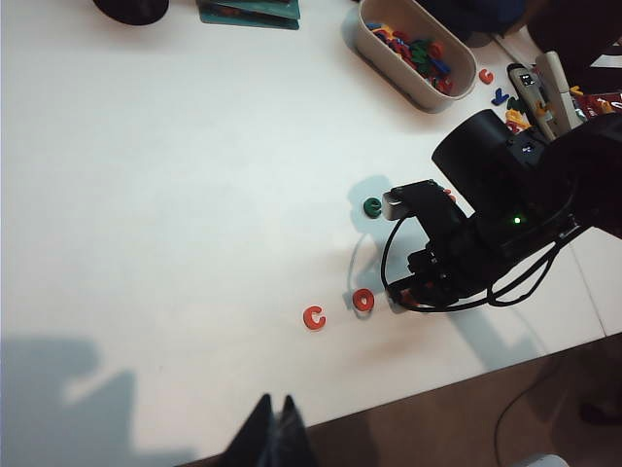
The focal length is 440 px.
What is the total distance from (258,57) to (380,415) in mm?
980

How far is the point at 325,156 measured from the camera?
0.540 m

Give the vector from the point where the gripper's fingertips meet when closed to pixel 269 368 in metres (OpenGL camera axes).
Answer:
(-0.039, -0.092, -0.334)

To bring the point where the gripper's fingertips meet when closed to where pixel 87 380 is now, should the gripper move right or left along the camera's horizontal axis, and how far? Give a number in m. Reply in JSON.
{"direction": "left", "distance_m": 0.185}

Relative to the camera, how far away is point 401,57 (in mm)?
616

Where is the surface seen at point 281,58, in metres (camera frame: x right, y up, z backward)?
(-0.048, 0.225, -0.566)

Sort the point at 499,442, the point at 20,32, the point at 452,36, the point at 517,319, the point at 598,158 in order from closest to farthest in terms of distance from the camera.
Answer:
1. the point at 598,158
2. the point at 20,32
3. the point at 517,319
4. the point at 452,36
5. the point at 499,442

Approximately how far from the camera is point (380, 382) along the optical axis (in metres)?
0.465

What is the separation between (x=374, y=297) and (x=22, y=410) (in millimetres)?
339

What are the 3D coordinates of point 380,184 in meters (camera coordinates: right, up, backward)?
(0.077, 0.063, -0.556)

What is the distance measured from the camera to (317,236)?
498mm

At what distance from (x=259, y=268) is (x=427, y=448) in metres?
0.987

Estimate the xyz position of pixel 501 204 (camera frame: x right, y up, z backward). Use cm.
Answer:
(13.8, 2.3, -33.7)

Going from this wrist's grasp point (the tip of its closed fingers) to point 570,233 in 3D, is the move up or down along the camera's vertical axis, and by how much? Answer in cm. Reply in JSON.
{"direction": "up", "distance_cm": 3.9}

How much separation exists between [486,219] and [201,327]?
273 mm

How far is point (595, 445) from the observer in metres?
1.403

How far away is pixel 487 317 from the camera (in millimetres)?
544

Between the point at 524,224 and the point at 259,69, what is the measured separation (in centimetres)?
37.3

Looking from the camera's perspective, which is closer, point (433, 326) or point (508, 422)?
point (433, 326)

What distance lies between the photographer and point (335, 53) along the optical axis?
0.603 metres

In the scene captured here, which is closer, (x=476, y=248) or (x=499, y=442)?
(x=476, y=248)

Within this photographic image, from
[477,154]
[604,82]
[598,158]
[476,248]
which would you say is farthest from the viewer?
[604,82]

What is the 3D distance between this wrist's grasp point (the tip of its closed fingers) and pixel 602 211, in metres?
0.261

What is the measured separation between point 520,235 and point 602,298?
0.395 meters

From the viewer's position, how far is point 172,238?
1.440 ft

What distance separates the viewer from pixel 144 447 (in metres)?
0.371
